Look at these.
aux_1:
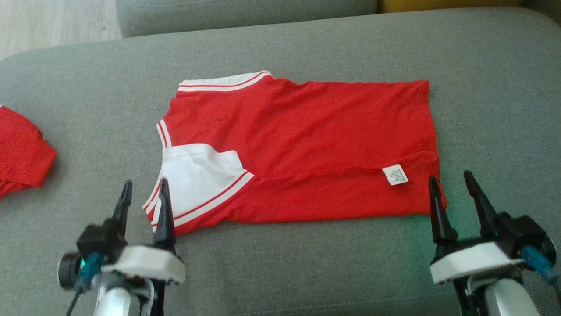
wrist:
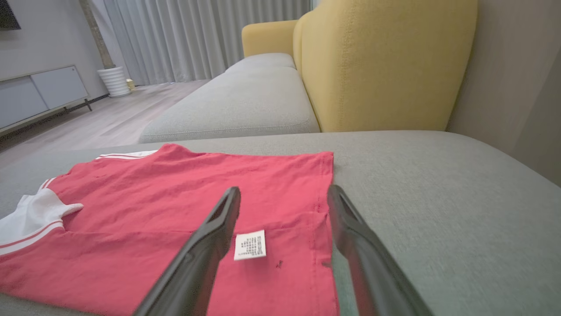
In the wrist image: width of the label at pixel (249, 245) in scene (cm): 2.6
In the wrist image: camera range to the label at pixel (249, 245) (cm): 18.2
